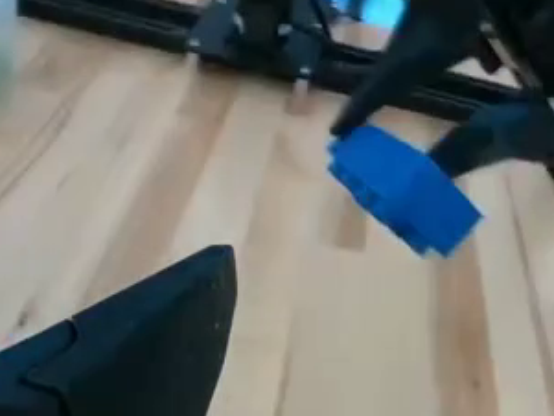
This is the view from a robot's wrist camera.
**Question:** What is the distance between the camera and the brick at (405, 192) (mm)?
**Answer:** 184 mm

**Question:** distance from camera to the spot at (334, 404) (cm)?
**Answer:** 34.4 cm

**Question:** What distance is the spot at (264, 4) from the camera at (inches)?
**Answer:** 22.0 in

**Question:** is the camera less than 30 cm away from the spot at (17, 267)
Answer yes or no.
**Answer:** no

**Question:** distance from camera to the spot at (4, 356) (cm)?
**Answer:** 7.2 cm

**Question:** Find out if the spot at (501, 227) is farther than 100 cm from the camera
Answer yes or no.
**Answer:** no

